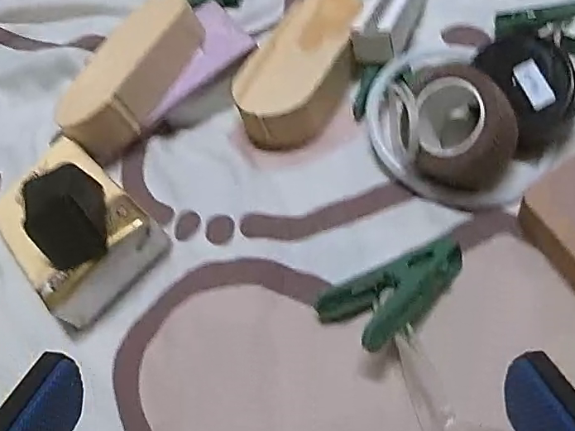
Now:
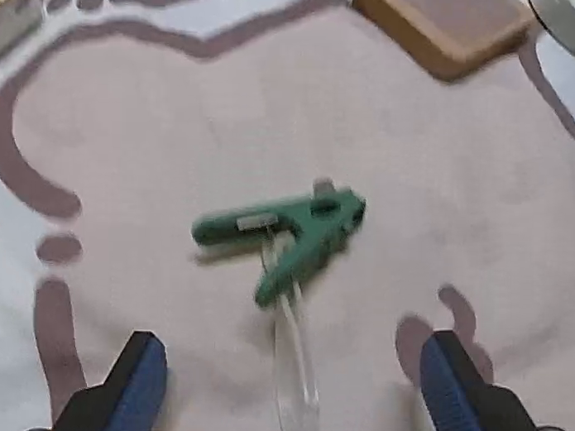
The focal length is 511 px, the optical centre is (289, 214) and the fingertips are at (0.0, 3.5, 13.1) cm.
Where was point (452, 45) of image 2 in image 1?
out of view
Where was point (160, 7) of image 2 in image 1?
[297, 239]
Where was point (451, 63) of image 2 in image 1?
out of view
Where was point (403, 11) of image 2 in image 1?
[574, 251]
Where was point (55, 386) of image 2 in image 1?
out of view
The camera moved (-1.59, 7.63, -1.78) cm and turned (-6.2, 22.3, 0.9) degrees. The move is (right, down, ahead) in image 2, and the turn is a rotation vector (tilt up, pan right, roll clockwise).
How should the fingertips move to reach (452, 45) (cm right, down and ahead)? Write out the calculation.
In image 1: out of view, so can't triangulate
Depth by eye ≈ 19.1 cm
Right of the camera ≈ 6.6 cm
Down from the camera ≈ -6.8 cm
Offset = (right, down, depth) - fingertips = (6.6, -6.8, 19.1) - (0.0, 3.5, 13.1) = (6.6, -10.3, 6.0) cm
Would closing now pinch that exact spot? no
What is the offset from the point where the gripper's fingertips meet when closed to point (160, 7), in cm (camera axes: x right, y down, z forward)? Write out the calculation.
In image 1: (297, 239)
Lens distortion: too large to triangulate
Depth by eye ≈ 19.5 cm
Right of the camera ≈ -5.4 cm
Down from the camera ≈ -8.6 cm
Offset = (right, down, depth) - fingertips = (-5.4, -8.6, 19.5) - (0.0, 3.5, 13.1) = (-5.4, -12.1, 6.4) cm
Would closing now pinch that exact spot? no
